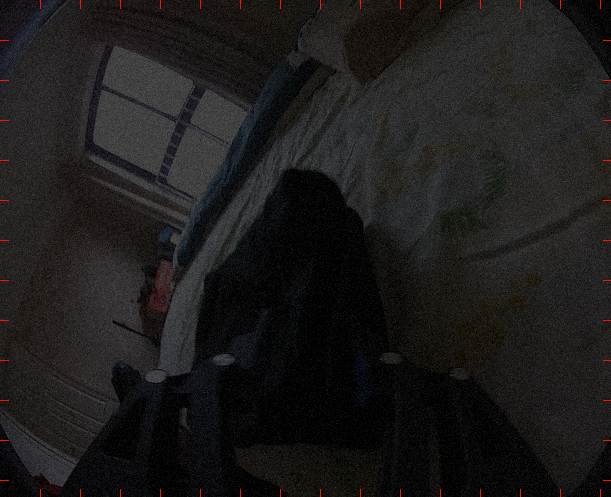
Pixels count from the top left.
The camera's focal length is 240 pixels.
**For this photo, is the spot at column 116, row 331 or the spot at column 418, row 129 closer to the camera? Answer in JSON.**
{"estimate": "spot at column 418, row 129"}

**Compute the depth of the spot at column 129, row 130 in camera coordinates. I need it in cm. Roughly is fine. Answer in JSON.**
{"estimate_cm": 146}

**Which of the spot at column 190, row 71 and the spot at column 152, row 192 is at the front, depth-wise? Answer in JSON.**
{"estimate": "spot at column 190, row 71"}

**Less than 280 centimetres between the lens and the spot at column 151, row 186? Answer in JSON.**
{"estimate": true}

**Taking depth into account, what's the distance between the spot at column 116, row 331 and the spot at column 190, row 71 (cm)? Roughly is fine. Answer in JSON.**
{"estimate_cm": 234}

